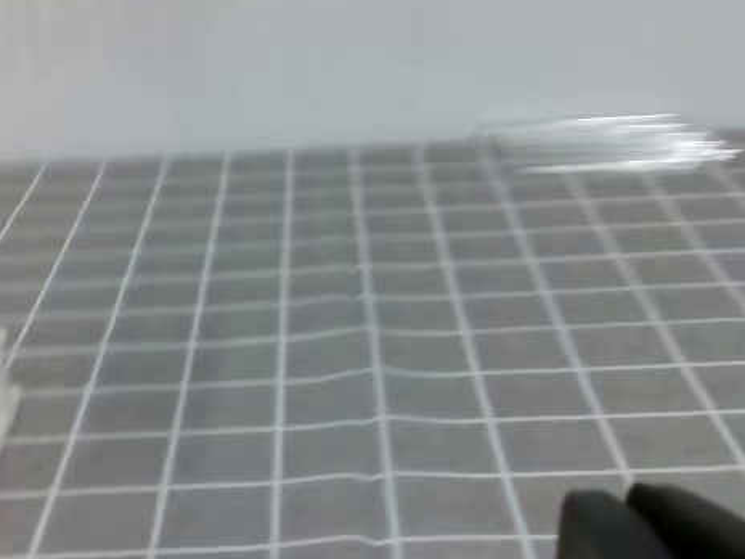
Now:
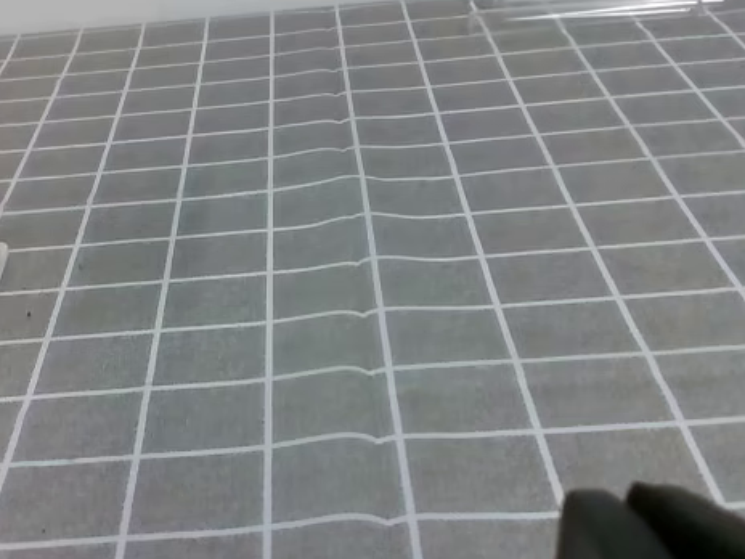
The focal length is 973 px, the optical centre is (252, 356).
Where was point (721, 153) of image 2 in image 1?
[730, 321]
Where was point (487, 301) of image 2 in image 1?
[495, 469]
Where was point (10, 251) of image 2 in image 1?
[21, 396]
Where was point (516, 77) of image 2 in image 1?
[526, 230]
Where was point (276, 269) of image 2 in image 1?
[286, 424]
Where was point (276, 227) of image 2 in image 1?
[287, 379]
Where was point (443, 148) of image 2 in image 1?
[454, 302]
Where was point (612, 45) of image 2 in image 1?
[622, 201]
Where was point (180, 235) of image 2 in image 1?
[191, 383]
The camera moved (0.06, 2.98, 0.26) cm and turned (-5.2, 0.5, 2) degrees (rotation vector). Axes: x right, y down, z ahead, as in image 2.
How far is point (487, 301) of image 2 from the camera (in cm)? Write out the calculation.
Match in image 1: (495, 469)
Lens distortion: small
With the camera's turn undone = (495, 469) rotated by (5.2, -0.5, -2) degrees = (487, 372)
Disparity in y = 372 - 301 = 71 px
Pixels from centre = 372 - 356 = 16 px
Depth = (focal length * move down - pixels from centre * move ahead) / disparity = (973 * 2.98 - 16 * 0.26) / 71 = (2899.54 - 4.16) / 71 = 2895.38 / 71 = 40.8 cm
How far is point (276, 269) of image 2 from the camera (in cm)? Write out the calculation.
Match in image 1: (286, 424)
Lens distortion: small
With the camera's turn undone = (286, 424) rotated by (5.2, -0.5, -2) degrees = (278, 335)
Disparity in y = 335 - 269 = 66 px
Pixels from centre = 335 - 356 = -21 px
Depth = (focal length * move down - pixels from centre * move ahead) / disparity = (973 * 2.98 - (-21) * 0.26) / 66 = (2899.54 - (-5.46)) / 66 = 2905 / 66 = 44.0 cm
